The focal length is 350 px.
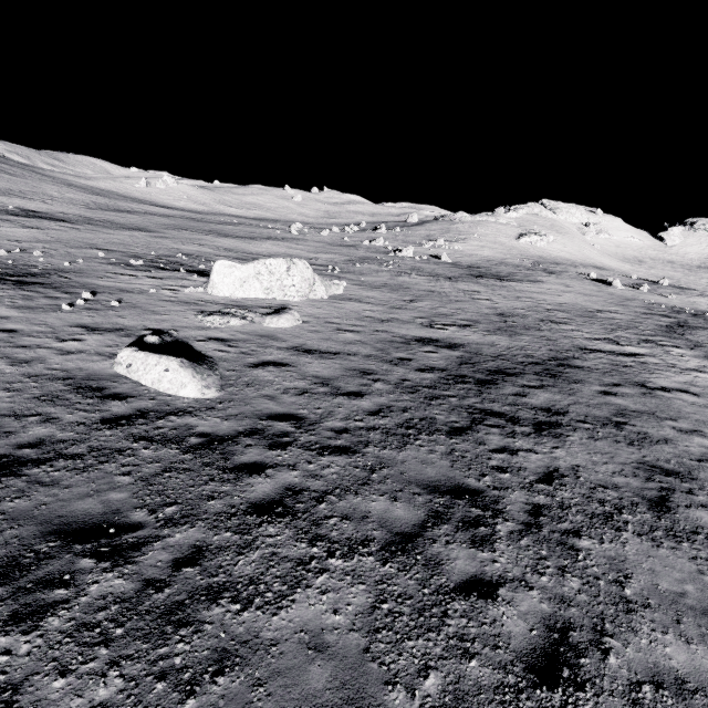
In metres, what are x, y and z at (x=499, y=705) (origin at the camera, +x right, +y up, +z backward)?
(1.49, -3.60, -3.62)

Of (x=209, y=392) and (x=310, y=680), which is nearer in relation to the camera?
(x=310, y=680)

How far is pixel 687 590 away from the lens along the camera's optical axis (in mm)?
5367

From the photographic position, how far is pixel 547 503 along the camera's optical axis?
679 centimetres

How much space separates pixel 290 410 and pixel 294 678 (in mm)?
5542

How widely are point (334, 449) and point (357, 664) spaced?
3912 mm

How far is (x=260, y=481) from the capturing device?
6.23 m

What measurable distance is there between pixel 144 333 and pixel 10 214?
32.1m

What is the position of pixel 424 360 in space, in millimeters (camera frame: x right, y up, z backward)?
(2746, -238, -13836)

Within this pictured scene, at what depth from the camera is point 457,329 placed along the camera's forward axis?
19312 millimetres

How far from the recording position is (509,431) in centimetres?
932

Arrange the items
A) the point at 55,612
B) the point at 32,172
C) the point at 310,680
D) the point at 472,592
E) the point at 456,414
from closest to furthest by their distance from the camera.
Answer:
the point at 310,680
the point at 55,612
the point at 472,592
the point at 456,414
the point at 32,172

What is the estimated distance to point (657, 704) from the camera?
12.6 feet

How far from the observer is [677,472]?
28.4ft

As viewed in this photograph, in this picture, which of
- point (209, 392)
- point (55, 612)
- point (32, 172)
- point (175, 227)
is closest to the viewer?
point (55, 612)

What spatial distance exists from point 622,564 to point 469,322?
16471mm

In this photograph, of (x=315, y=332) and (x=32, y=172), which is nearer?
(x=315, y=332)

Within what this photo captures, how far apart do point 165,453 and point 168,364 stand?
9.87 feet

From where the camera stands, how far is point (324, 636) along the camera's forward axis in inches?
157

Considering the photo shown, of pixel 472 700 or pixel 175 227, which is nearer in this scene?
pixel 472 700

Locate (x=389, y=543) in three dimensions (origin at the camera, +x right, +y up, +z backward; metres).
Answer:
(0.54, -2.86, -5.34)

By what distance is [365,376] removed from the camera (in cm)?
1141

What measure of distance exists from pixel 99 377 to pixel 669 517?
1309 centimetres
